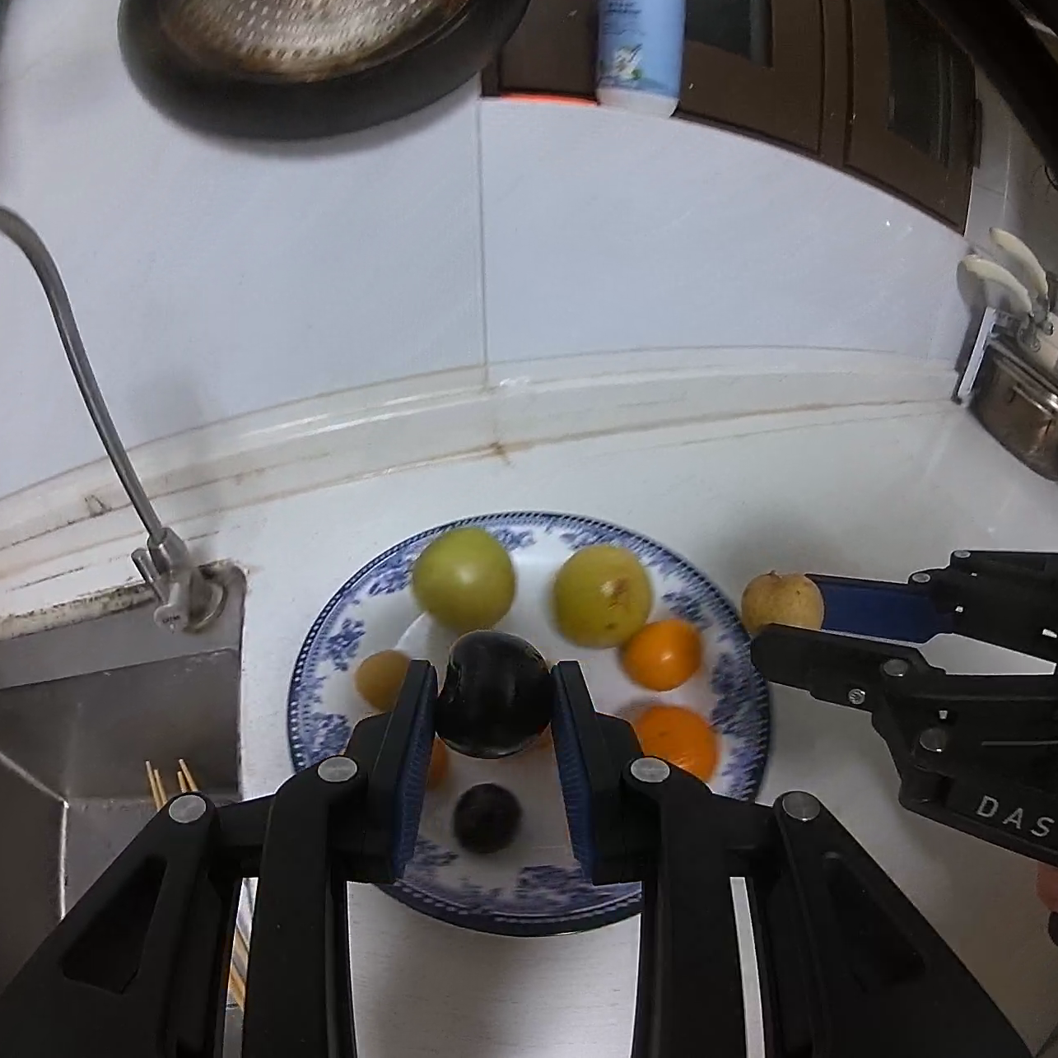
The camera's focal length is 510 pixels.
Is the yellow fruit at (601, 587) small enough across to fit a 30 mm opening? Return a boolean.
False

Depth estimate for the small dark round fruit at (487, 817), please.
Roughly 163 mm.

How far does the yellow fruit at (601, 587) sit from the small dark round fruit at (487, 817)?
Roughly 106 mm.

